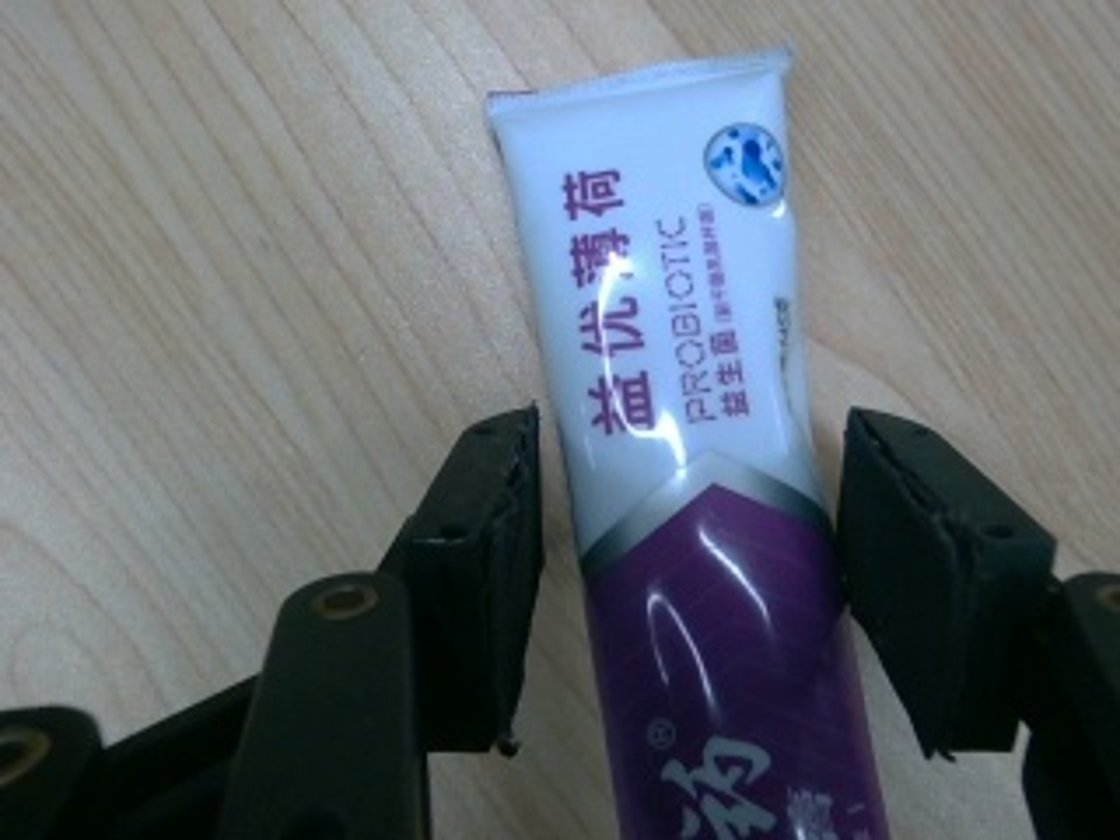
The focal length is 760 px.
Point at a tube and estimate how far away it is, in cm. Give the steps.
Position in the image: (677, 351)
Edge pixels: (568, 477), (811, 446)
Apparent span = √((811 - 568)² + (477 - 446)²) = 245 px
Physical span ≈ 3.1 cm
Depth = focal length · physical span / apparent span = 760 · 3.1 / 245 = 9.6 cm
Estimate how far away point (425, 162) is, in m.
0.119
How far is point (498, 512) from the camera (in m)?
0.076
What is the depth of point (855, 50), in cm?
12.3
